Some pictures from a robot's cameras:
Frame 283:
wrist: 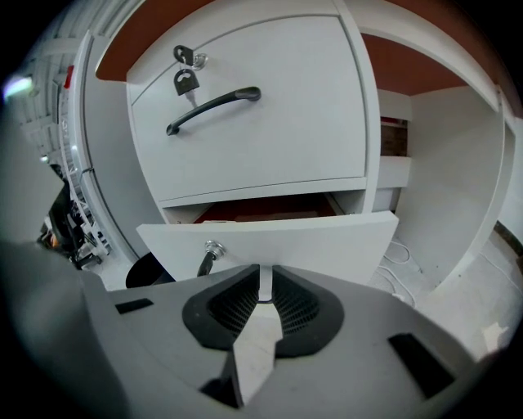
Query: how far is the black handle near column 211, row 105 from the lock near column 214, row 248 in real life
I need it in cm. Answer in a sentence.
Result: It comes to 12.8 centimeters.
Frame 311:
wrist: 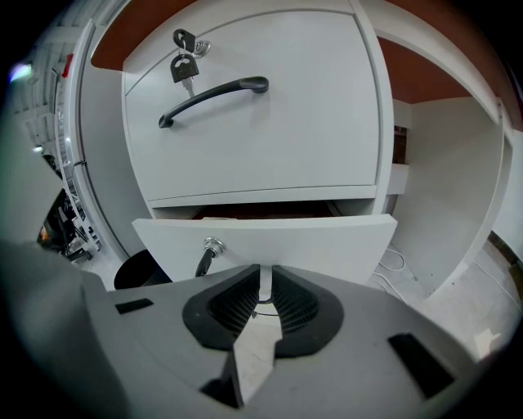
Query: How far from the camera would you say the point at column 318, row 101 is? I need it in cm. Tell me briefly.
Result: 6.9 centimeters, roughly.
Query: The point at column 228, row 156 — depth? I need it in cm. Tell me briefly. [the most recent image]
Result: Looks like 10.1 centimeters.
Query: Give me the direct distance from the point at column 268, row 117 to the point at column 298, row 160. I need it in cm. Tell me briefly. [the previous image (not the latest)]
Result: Around 4.7 centimeters, point to point.
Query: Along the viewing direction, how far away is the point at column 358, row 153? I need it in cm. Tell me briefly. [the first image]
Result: Roughly 9.0 centimeters.
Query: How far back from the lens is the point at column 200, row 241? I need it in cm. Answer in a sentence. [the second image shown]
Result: I'd estimate 10.9 centimeters.
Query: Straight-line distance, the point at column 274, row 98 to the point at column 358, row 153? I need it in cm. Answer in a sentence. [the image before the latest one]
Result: They're about 8.8 centimeters apart.
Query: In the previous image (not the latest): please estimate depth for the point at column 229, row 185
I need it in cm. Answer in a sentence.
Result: The camera is 13.4 centimeters from the point at column 229, row 185.
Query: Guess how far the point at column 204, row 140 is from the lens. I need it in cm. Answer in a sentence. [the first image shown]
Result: The depth is 11.4 centimeters.
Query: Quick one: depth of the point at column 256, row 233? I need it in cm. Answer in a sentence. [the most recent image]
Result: It's roughly 9.8 centimeters from the lens.
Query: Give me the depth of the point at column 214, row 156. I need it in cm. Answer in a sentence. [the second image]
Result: Its depth is about 10.3 centimeters.
